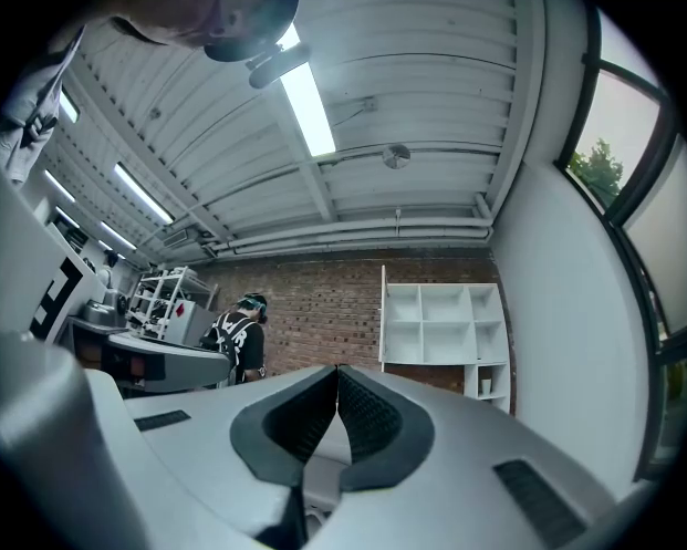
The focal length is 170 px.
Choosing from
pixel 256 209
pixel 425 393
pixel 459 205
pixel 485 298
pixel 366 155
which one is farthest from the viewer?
pixel 256 209

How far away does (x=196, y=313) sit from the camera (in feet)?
5.09

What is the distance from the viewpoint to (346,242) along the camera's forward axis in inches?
78.27

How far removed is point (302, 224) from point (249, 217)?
85.8 cm

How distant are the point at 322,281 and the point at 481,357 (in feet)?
5.84

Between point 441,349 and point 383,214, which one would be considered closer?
point 441,349

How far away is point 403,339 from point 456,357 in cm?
50.4

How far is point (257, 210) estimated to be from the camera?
2.14 metres

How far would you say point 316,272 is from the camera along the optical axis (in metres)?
2.07

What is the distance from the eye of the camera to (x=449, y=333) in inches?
51.78

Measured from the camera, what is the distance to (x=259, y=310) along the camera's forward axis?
114.7cm

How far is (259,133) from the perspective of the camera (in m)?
1.23

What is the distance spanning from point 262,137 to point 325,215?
1.04m

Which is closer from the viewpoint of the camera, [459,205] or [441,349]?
[441,349]

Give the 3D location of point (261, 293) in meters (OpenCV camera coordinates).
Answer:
(-1.112, 0.251, 2.123)

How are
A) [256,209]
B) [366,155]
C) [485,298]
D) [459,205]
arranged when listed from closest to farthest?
[485,298] → [366,155] → [459,205] → [256,209]

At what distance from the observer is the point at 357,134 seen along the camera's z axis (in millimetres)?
1238

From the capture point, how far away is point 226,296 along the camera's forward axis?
2.28 metres

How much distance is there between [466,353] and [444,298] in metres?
0.55

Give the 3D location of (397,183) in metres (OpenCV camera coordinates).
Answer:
(0.576, -0.977, 1.621)

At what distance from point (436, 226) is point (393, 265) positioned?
635 mm

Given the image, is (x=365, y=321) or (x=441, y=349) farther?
(x=365, y=321)

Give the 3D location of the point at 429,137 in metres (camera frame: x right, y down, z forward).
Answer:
(0.758, -1.208, 1.151)
